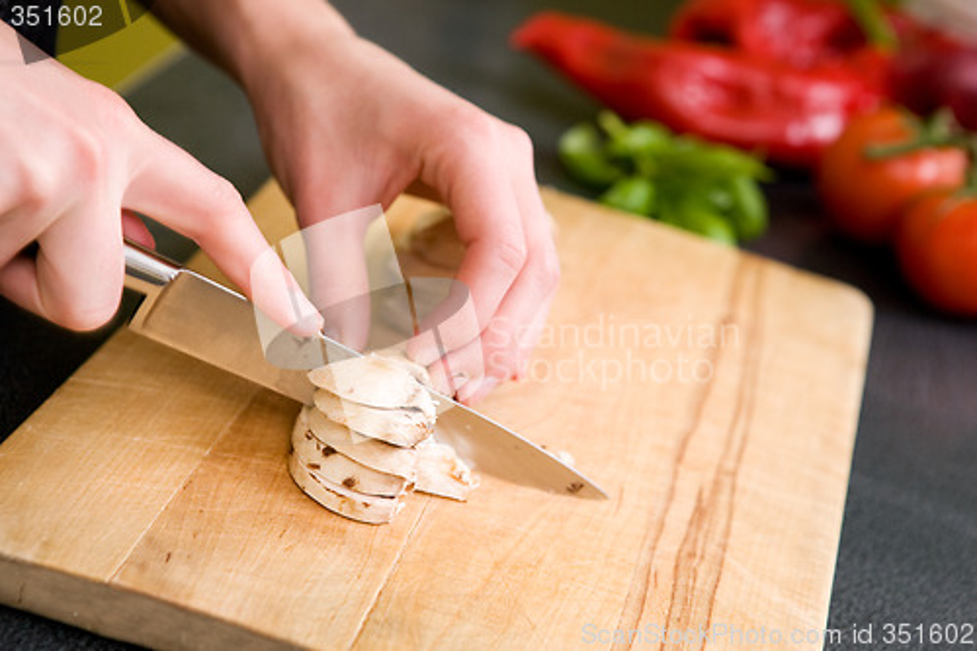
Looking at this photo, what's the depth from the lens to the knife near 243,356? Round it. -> 51 cm.
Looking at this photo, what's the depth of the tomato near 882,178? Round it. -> 74 cm.
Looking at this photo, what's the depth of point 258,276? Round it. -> 48 cm.
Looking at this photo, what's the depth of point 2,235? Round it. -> 44 cm.
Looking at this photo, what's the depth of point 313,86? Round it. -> 55 cm.
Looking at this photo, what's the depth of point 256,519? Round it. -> 49 cm.
